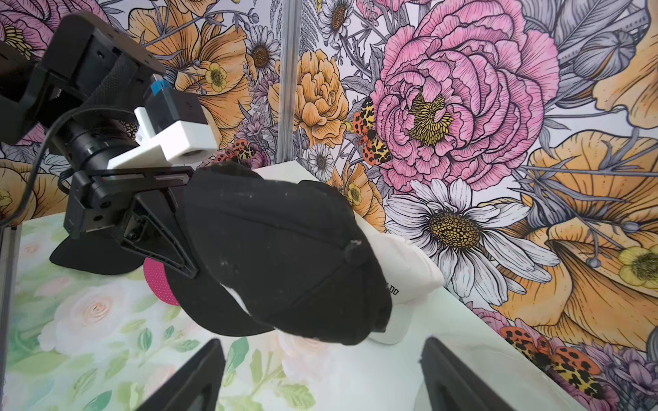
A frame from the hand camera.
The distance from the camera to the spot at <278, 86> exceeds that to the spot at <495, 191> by 29.7 cm.
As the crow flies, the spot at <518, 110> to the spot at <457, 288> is 36.6 cm.
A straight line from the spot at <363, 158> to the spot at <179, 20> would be 50.8 cm long.
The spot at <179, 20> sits 50.1 cm from the camera.
